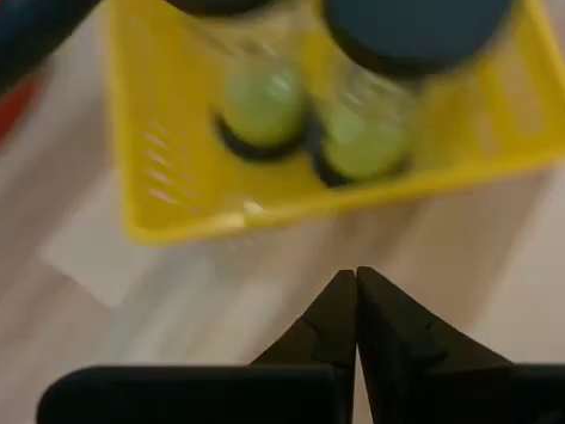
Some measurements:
In camera coordinates, the surface at <491, 317> has a depth of 0.158 metres.
The distance between the lens and the surface at <51, 219> is 0.180 metres.
Of the surface at <186, 43> and the surface at <508, 303>, the more remote from the camera is the surface at <186, 43>.
The surface at <330, 177> appears at a camera distance of 0.162 metres.
